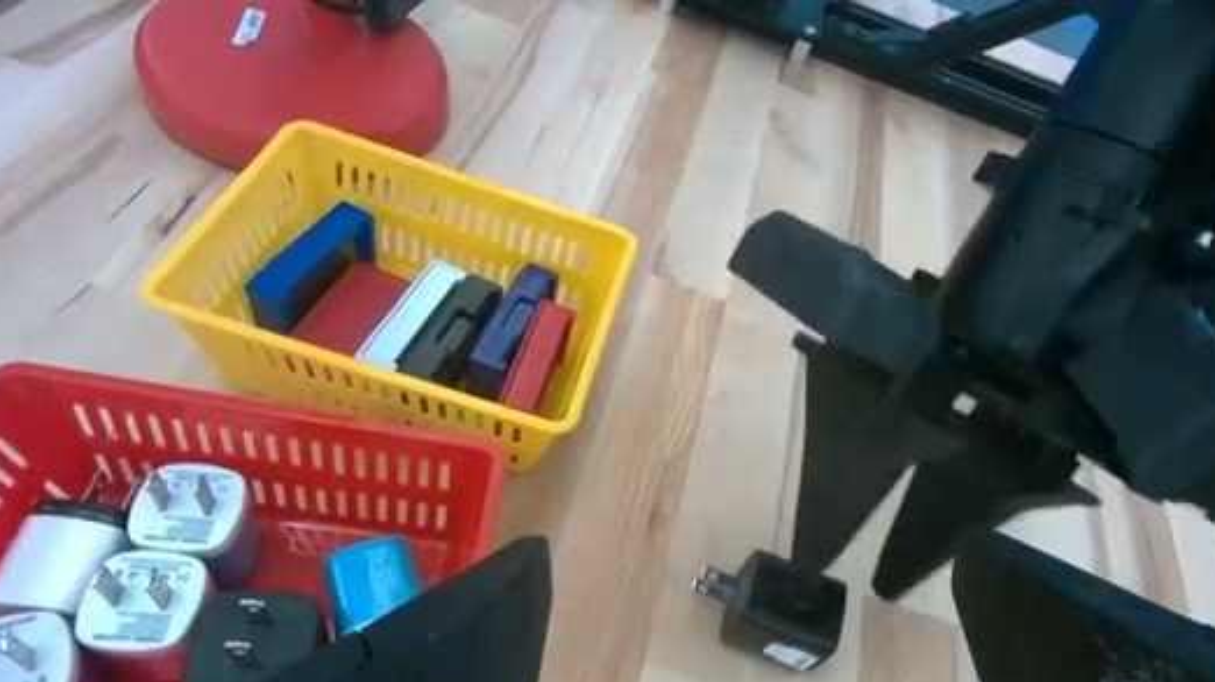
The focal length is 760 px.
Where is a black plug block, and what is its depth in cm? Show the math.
Position in the image: (785, 601)
Edges: (695, 579), (841, 633)
Span in the image = √((841 - 695)² + (633 - 579)²) = 156 px
Real span ≈ 6.2 cm
Depth = focal length × real span / span in the image = 760 × 6.2 / 156 = 30.2 cm
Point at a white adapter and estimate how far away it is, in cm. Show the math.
Position in the image: (189, 503)
Edges: (183, 553), (224, 469)
Span in the image = √((224 - 183)² + (553 - 469)²) = 93 px
Real span ≈ 2.8 cm
Depth = focal length × real span / span in the image = 760 × 2.8 / 93 = 22.9 cm
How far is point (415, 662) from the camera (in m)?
0.07
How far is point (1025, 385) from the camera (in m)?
0.22
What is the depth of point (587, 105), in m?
0.47
